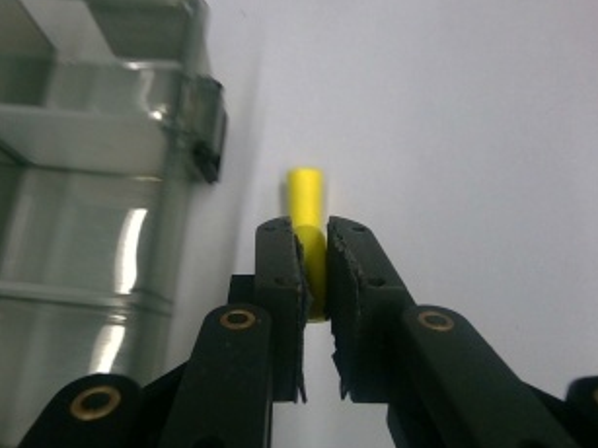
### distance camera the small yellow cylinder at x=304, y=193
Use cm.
14.5 centimetres.

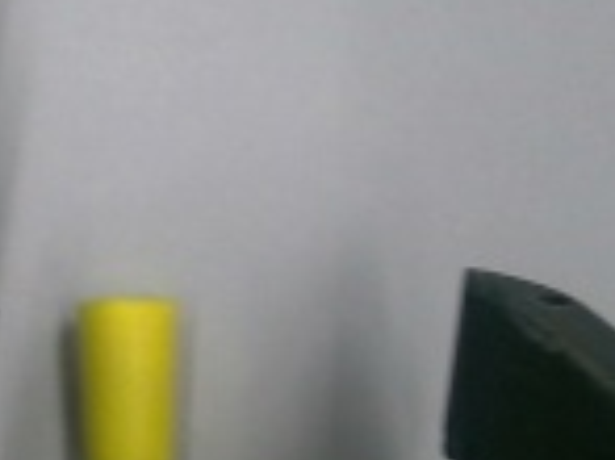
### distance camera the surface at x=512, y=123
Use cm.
14.0 centimetres.

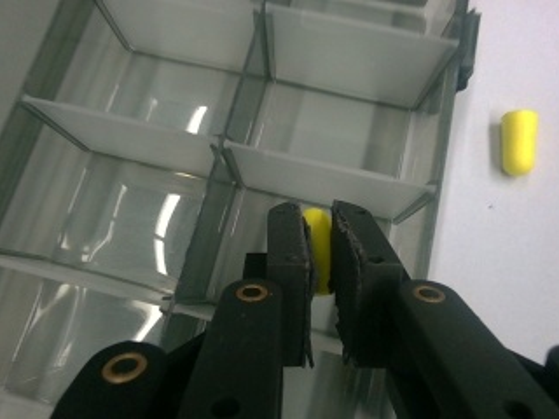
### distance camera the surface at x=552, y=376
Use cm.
5.4 centimetres.

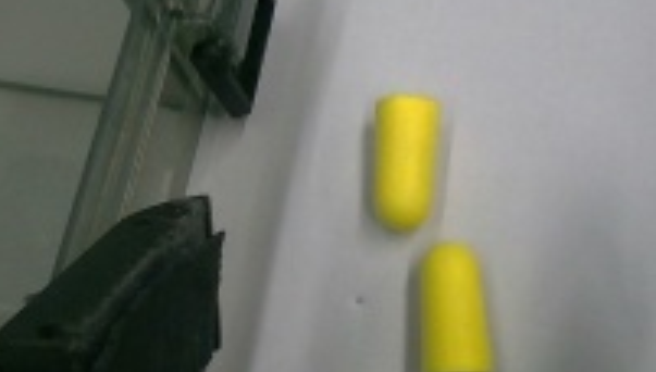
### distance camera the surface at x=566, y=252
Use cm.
13.3 centimetres.

